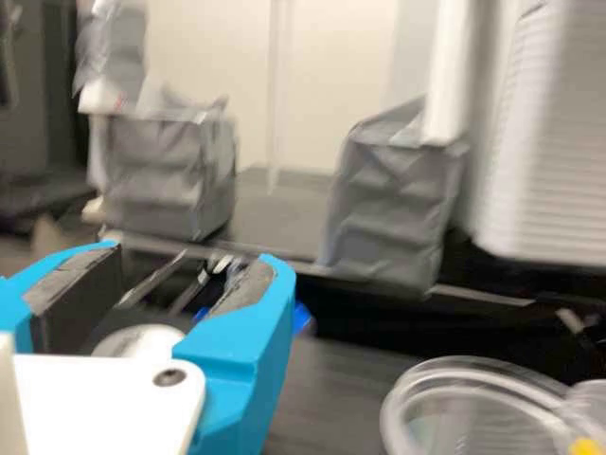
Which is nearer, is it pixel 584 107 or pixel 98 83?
pixel 584 107

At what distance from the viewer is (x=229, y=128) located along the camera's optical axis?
1.374ft

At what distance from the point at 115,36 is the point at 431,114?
0.844 ft

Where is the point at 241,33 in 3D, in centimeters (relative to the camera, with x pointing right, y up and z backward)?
(-13.4, 43.2, -92.4)

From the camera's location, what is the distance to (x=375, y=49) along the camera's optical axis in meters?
0.87

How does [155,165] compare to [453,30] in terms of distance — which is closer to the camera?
[453,30]

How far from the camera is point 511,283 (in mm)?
348

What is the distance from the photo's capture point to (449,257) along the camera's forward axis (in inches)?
14.07

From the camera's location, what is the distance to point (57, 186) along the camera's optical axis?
41.9 centimetres

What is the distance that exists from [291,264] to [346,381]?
0.349ft

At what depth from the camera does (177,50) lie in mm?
973

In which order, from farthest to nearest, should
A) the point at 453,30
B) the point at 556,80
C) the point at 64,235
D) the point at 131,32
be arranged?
the point at 64,235 → the point at 131,32 → the point at 453,30 → the point at 556,80

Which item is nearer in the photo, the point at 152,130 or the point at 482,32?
the point at 482,32

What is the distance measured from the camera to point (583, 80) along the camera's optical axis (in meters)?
0.26

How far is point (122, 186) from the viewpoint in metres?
0.37

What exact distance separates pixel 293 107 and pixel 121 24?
63.0 cm

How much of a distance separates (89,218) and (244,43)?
676mm

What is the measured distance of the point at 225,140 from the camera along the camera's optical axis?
40.9cm

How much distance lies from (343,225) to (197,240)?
0.453ft

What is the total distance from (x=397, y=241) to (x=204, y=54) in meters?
0.82

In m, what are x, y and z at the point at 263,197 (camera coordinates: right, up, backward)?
(-0.054, 0.043, -0.574)

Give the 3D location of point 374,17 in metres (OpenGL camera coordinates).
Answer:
(0.147, 0.430, -0.852)

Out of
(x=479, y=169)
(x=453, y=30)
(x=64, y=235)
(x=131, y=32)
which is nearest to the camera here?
(x=453, y=30)
